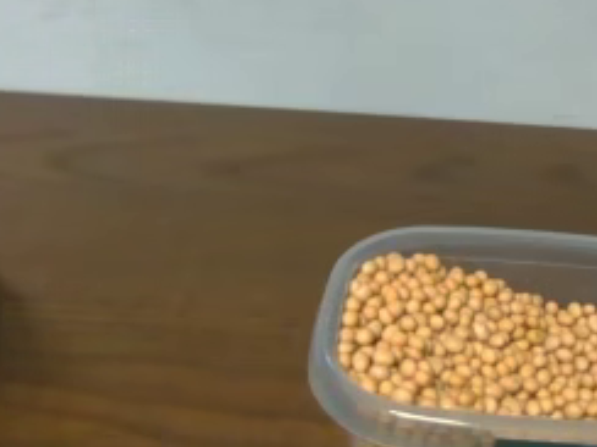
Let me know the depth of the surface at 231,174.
Roughly 0.538 meters from the viewpoint.
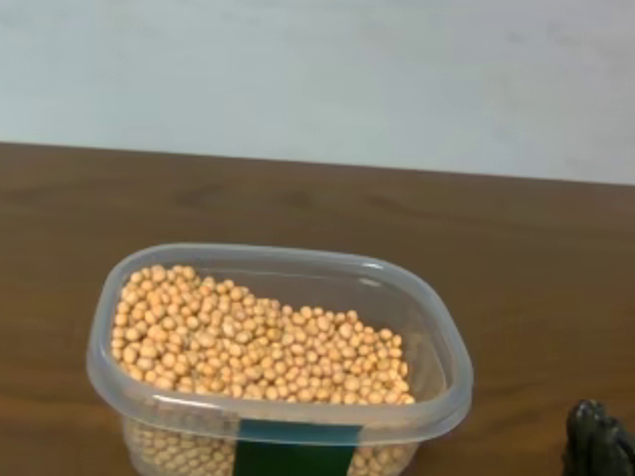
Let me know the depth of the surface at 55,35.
Roughly 0.530 meters from the viewpoint.
